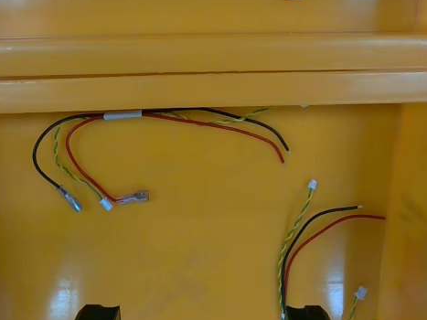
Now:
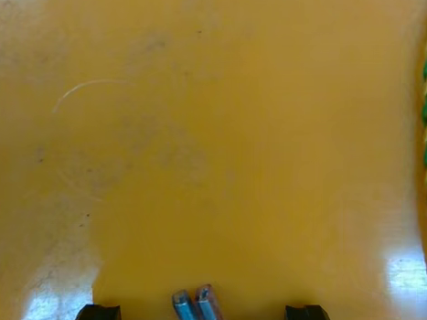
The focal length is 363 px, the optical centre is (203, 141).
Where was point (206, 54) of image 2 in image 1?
[208, 263]
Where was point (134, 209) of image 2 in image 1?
[180, 309]
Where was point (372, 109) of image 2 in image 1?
[262, 281]
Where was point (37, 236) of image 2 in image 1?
[142, 316]
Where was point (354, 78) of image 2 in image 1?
[256, 272]
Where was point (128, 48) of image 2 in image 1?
[183, 260]
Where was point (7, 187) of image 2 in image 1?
[134, 300]
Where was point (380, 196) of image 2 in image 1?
[265, 307]
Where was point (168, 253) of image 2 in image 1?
out of view
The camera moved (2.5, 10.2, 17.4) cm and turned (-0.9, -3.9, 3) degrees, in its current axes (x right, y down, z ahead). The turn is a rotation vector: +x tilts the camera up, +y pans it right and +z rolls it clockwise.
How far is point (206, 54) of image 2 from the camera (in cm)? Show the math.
Match in image 1: (208, 263)
Lens distortion: small
Without the rotation = (208, 263) rotated by (0.9, 3.9, -3) degrees = (239, 256)
Shift in y = 256 - 54 = 202 px
Pixels from centre = 256 - 141 = 115 px
Depth = (focal length * move down - pixels from centre * move ahead) / shift = (363 * 10.2 - 115 * 17.4) / 202 = (3702.6 - 2001) / 202 = 1701.6 / 202 = 8.4 cm
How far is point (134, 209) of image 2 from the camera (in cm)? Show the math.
Match in image 1: (180, 309)
Lens distortion: small
Without the rotation = (180, 309) rotated by (0.9, 3.9, -3) degrees = (213, 302)
Shift in y = 302 - 209 = 93 px
Pixels from centre = 302 - 141 = 161 px
Depth = (focal length * move down - pixels from centre * move ahead) / shift = (363 * 10.2 - 161 * 17.4) / 93 = (3702.6 - 2801.4) / 93 = 901.2 / 93 = 9.7 cm
